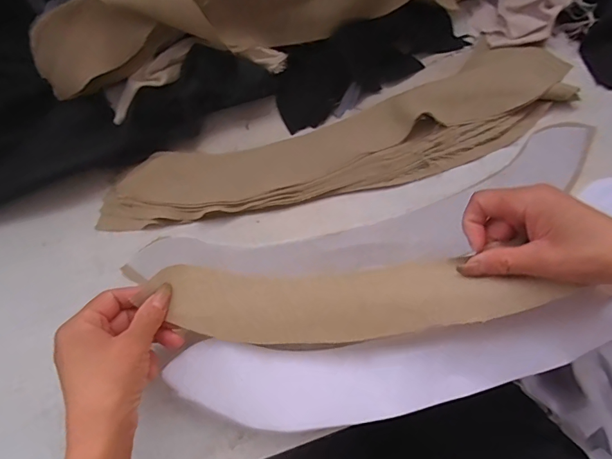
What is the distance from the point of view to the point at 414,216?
15.49 inches

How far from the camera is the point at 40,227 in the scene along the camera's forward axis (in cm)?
40.4

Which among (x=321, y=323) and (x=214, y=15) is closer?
(x=321, y=323)

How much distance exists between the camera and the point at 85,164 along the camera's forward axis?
0.42 meters

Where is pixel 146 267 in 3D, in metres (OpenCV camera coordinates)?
(-0.149, 0.036, 0.383)

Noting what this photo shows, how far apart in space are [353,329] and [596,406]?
0.56 metres

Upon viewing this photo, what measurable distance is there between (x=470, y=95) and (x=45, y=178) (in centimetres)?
44.6

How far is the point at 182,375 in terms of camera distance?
1.056 feet

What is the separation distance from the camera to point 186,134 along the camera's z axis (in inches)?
16.53

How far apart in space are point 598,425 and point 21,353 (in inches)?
30.23

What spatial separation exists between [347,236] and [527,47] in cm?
30.1

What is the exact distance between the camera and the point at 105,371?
0.26 m

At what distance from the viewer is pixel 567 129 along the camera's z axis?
42.3cm

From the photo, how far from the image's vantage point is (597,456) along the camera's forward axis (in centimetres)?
61.7

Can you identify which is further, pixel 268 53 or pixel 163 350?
pixel 268 53

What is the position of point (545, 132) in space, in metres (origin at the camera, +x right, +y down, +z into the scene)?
(0.247, -0.101, 0.421)

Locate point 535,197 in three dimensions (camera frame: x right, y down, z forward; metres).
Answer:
(0.156, -0.022, 0.277)

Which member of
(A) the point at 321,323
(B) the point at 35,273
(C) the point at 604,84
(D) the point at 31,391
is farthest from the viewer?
(C) the point at 604,84

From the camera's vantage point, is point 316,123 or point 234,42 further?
point 316,123

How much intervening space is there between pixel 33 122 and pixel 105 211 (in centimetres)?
12.9

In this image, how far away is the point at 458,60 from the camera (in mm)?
460

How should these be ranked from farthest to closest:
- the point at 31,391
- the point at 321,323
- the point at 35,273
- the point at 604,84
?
the point at 604,84 → the point at 35,273 → the point at 31,391 → the point at 321,323

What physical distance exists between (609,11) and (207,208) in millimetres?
481
